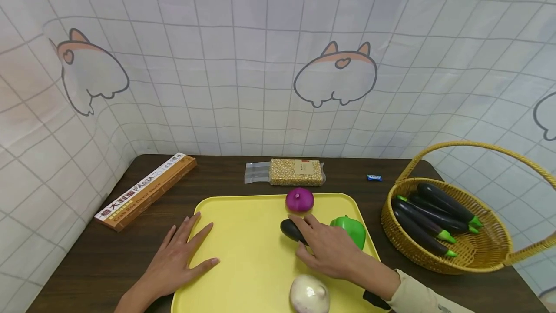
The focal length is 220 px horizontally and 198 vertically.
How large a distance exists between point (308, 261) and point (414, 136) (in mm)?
558

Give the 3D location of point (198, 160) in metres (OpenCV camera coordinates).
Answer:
(-0.269, 0.016, 0.730)

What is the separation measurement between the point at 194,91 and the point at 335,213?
51.0 centimetres

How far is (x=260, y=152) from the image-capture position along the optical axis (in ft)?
2.42

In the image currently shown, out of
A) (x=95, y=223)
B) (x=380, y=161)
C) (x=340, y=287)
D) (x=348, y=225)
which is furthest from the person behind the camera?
(x=380, y=161)

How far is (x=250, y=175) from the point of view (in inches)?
26.07

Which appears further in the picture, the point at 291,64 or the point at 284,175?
the point at 284,175

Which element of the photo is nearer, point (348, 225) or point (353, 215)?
point (348, 225)

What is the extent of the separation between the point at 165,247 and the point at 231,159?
348 millimetres

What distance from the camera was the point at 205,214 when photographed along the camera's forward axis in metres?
0.55

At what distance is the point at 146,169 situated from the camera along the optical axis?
0.66 m

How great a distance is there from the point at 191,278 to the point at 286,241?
21.1cm

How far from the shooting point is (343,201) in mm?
596

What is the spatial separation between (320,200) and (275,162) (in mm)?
187

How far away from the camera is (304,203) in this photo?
54.5 centimetres

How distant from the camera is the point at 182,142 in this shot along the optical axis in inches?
27.31

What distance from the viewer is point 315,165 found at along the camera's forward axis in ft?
2.22

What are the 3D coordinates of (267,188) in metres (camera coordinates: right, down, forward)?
(-0.032, 0.105, 0.643)

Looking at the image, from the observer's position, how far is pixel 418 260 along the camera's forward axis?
48.0 centimetres

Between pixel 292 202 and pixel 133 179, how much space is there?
46.6 centimetres

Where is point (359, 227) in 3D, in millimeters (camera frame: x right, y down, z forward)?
(183, 176, 488)

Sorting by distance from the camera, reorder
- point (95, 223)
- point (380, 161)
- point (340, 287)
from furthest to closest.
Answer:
point (380, 161) → point (95, 223) → point (340, 287)

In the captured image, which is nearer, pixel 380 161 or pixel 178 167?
pixel 178 167
